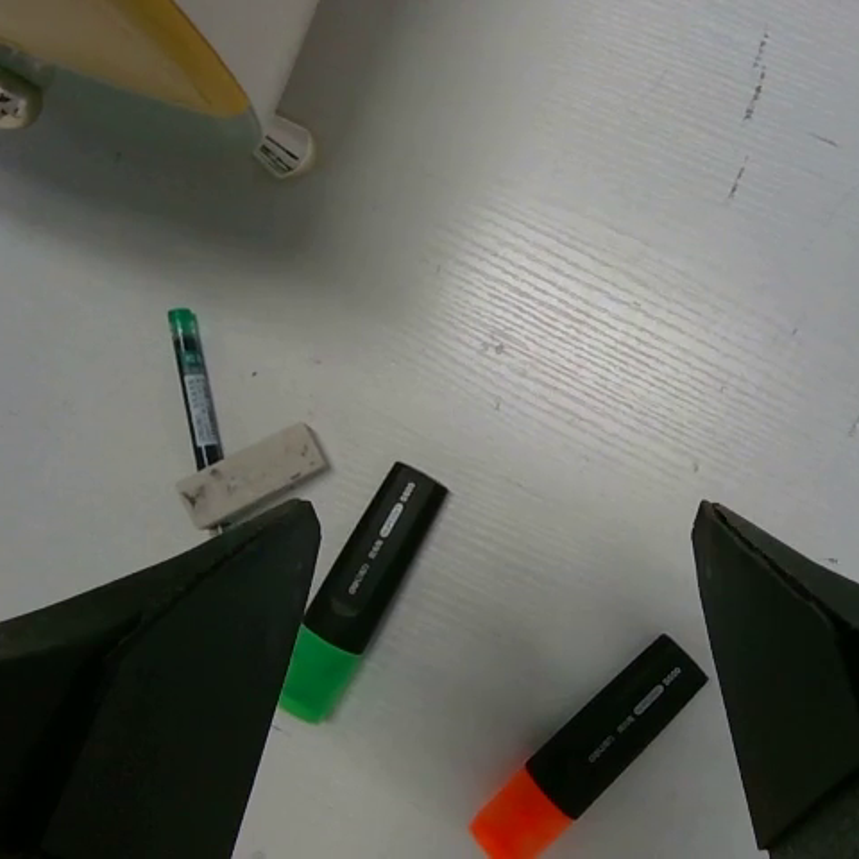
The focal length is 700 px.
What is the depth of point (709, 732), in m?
0.267
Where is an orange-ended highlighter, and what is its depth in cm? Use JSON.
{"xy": [571, 770], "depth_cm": 25.6}
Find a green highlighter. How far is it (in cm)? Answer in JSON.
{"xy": [351, 600], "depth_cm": 26.7}
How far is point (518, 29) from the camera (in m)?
0.287
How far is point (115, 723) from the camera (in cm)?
7.8
